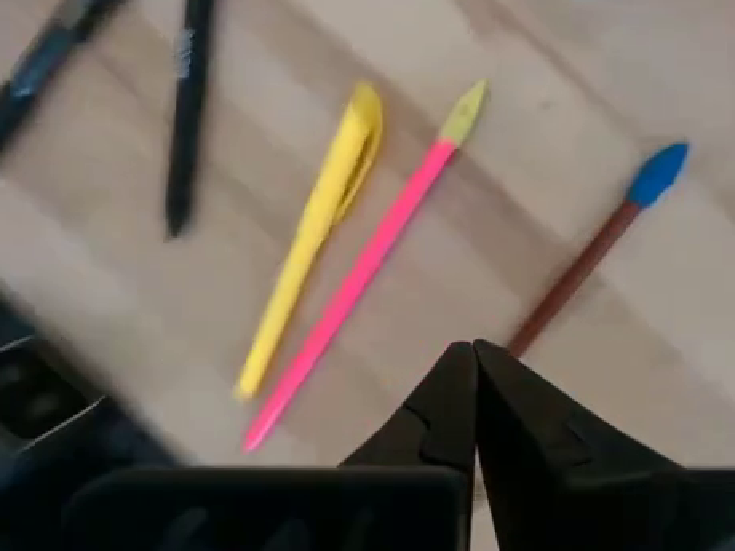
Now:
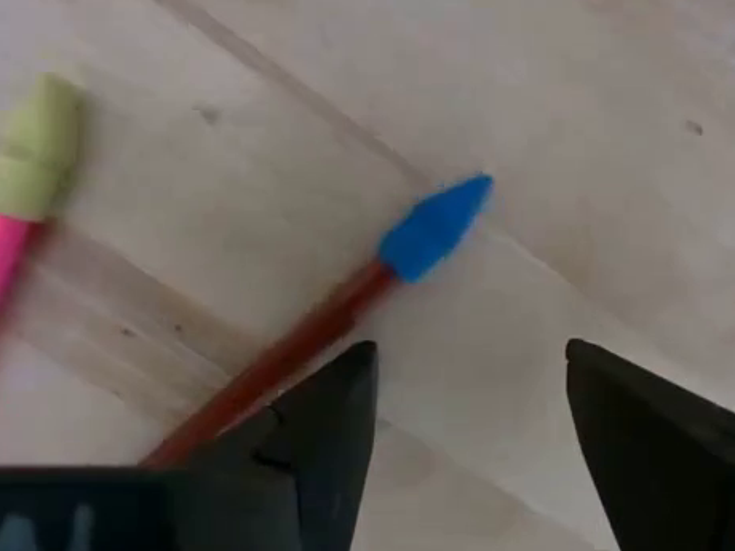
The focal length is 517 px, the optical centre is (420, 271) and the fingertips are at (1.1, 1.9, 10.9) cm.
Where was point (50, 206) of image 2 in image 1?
[462, 142]
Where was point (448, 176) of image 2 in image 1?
[667, 144]
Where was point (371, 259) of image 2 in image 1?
[623, 201]
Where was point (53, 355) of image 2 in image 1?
[446, 216]
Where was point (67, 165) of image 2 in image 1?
[476, 123]
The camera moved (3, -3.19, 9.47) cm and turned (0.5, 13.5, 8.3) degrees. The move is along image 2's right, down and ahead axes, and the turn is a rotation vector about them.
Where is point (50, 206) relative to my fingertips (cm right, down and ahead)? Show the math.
In image 1: (462, 142)
Lens distortion: small
Corrected for the turn = (462, 142) rotated by (-0.5, -13.5, -8.3) degrees = (321, 149)
Parallax in x = 321 - 50 = 271 px
Pixels from centre = 321 - 420 = -99 px
Depth = (focal length · move right - pixels from centre · move ahead) / parallax = (517 · 3 - (-99) · 9.47) / 271 = (1551 - (-937.53)) / 271 = 2488.53 / 271 = 9.2 cm
Right of the camera = (x - centre x) · depth / focal length = (50 - 420) · 9.2 / 517 = -6.6 cm
Down from the camera = (y - centre y) · depth / focal length = (206 - 271) · 9.2 / 517 = -1.2 cm
Offset = (right, down, depth) - fingertips = (-6.6, -1.2, 9.2) - (1.1, 1.9, 10.9) = (-7.7, -3.1, -1.7) cm
Between the fingers? no
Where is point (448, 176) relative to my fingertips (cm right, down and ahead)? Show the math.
In image 1: (667, 144)
Lens distortion: small
Corrected for the turn = (667, 144) rotated by (-0.5, -13.5, -8.3) degrees = (512, 135)
Parallax in x = 512 - 448 = 64 px
Pixels from centre = 512 - 420 = 92 px
Depth = (focal length · move right - pixels from centre · move ahead) / parallax = (517 · 3 - 92 · 9.47) / 64 = (1551 - 871.24) / 64 = 679.76 / 64 = 10.6 cm
Right of the camera = (x - centre x) · depth / focal length = (448 - 420) · 10.6 / 517 = 0.6 cm
Down from the camera = (y - centre y) · depth / focal length = (176 - 271) · 10.6 / 517 = -1.9 cm
Offset = (right, down, depth) - fingertips = (0.6, -1.9, 10.6) - (1.1, 1.9, 10.9) = (-0.5, -3.8, -0.3) cm
Between the fingers? no
